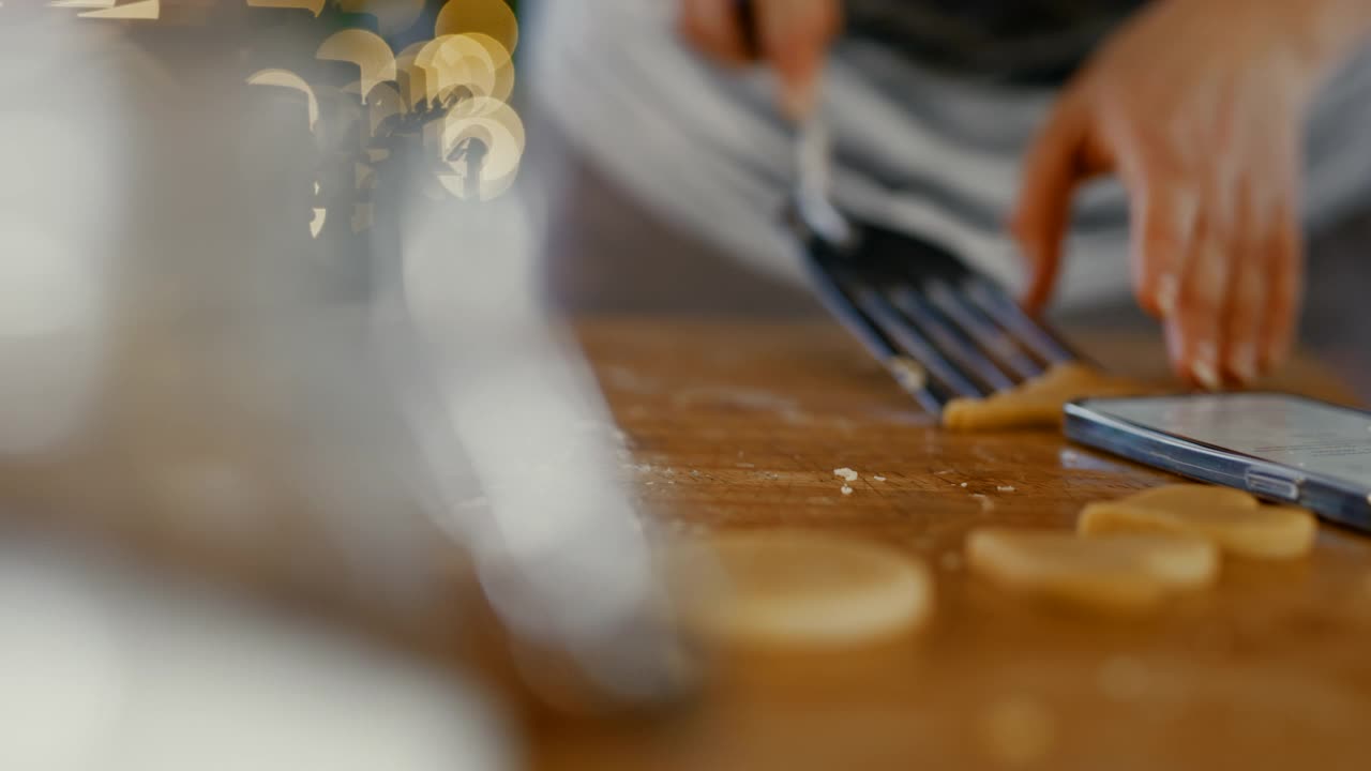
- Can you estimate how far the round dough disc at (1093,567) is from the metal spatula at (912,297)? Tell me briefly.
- Approximately 27.9 centimeters.
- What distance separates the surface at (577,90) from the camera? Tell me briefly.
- 97.4 centimeters.
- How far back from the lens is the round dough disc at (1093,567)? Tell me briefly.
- Somewhere near 40.3 centimeters.
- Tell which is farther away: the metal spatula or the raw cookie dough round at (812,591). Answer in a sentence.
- The metal spatula, it's more distant.
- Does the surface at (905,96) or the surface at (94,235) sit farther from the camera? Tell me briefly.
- Probably the surface at (905,96).
